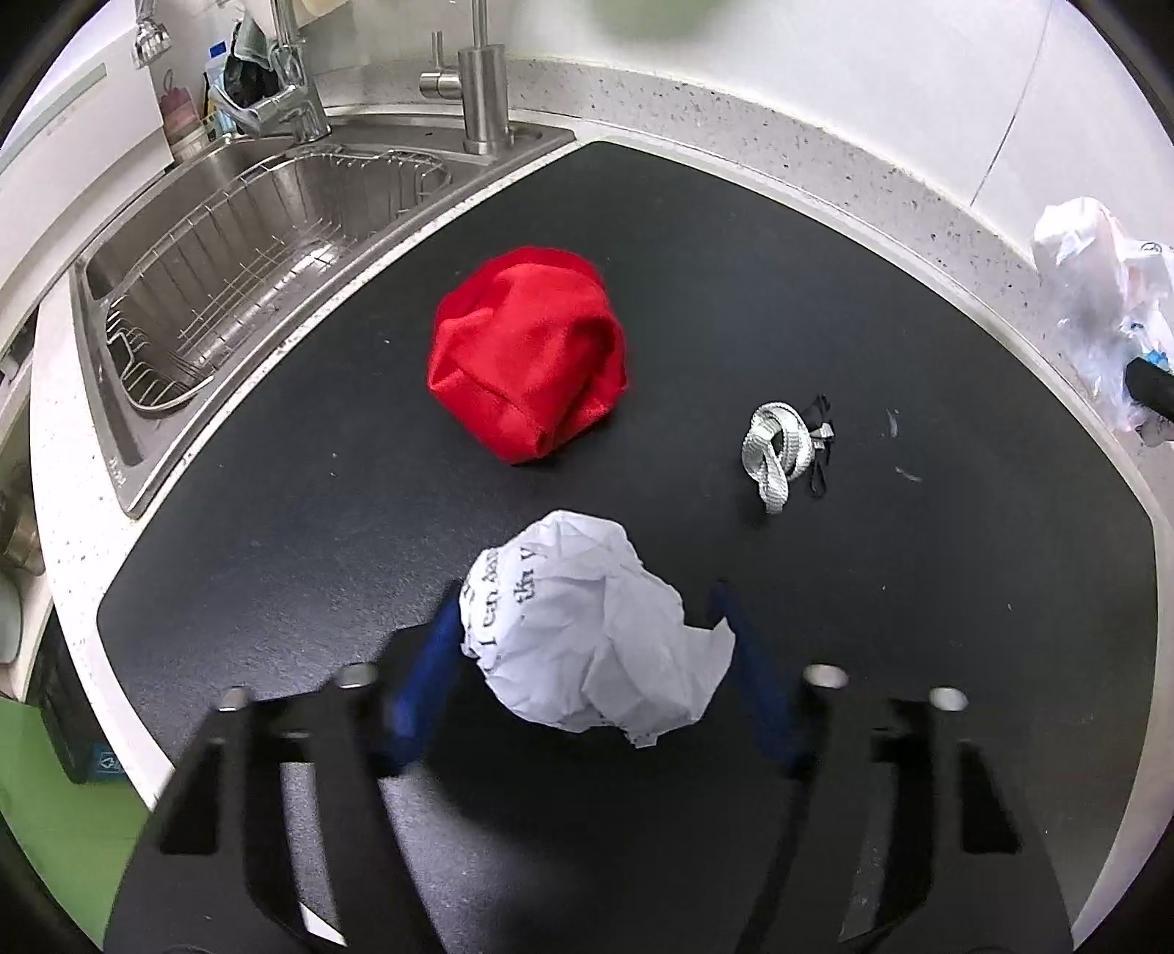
Someone wants to drag the red cloth @ (x=527, y=343) to the looped grey-white strap @ (x=776, y=419). Do they drag it right or left in the picture?
right
if the fingers only open to 100 millimetres, is the red cloth @ (x=527, y=343) narrow enough for them? Yes or no?
yes
